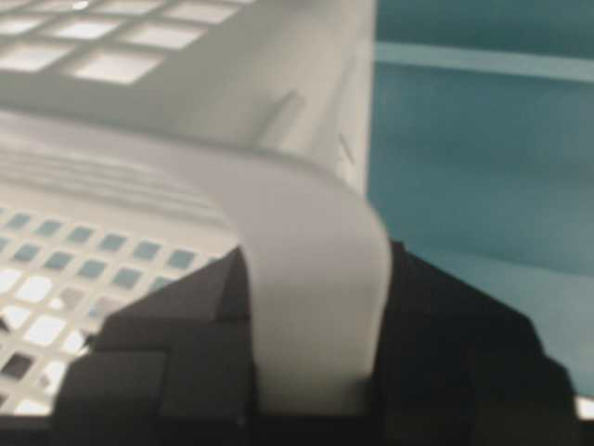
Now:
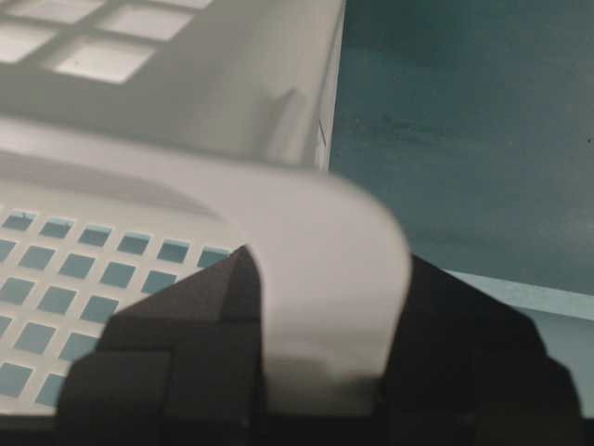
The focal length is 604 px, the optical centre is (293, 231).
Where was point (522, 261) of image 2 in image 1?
out of view
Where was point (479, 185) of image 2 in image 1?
out of view
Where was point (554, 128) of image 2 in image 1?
out of view
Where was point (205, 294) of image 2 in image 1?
on the gripper
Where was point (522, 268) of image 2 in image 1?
out of view
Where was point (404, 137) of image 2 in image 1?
out of view
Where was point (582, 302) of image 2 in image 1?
out of view
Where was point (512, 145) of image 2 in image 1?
out of view
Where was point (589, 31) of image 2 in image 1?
out of view
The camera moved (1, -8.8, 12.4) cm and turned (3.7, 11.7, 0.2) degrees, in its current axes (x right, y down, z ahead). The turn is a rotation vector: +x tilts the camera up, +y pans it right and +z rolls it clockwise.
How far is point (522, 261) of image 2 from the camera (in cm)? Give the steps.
Same point in image 1: out of view, so can't triangulate
Estimated depth ~ 22.2 cm
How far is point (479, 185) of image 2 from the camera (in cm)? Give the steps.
Same point in image 1: out of view, so can't triangulate
Estimated depth ~ 20.7 cm
